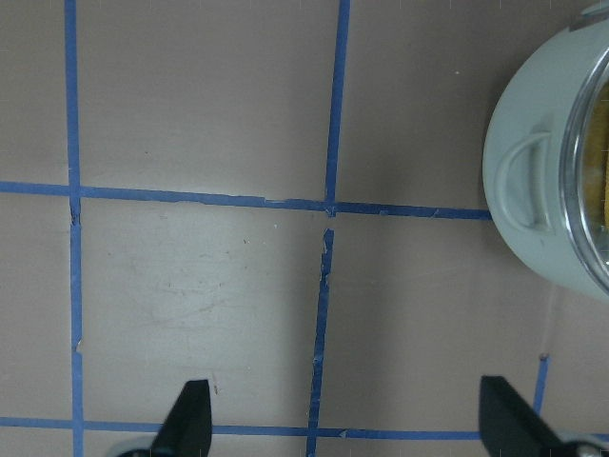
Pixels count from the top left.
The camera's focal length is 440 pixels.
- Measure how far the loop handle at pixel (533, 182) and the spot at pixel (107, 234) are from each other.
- Approx. 368mm
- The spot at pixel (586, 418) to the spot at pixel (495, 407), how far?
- Approx. 452mm
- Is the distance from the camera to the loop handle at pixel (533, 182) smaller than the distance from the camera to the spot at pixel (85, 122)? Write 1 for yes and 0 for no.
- 1
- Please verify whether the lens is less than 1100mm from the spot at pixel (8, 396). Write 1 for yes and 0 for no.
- 1
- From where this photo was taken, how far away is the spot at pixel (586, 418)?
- Approx. 478mm
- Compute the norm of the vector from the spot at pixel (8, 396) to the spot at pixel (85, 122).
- Approx. 285mm
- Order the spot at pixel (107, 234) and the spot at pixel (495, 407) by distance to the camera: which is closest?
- The spot at pixel (495, 407)
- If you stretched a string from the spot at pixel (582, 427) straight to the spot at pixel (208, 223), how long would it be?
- Approx. 457mm
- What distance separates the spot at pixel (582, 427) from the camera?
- Approx. 480mm
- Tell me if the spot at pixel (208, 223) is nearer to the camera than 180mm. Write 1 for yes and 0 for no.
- 0
